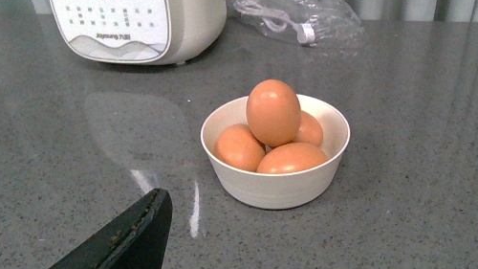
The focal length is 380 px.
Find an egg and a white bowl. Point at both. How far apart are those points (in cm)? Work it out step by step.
Egg: at (272, 103), depth ≈ 28.2 cm
White bowl: at (255, 190), depth ≈ 27.7 cm
Difference across the image ≈ 6.4 cm
Depth difference = 28.2 - 27.7 = 0.5 cm
Total distance = sqrt(difference across the image^2 + depth difference^2) = sqrt(6.4^2 + 0.5^2) = 6.4 cm
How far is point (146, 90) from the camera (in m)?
0.467
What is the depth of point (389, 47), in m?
0.596
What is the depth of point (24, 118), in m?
0.414
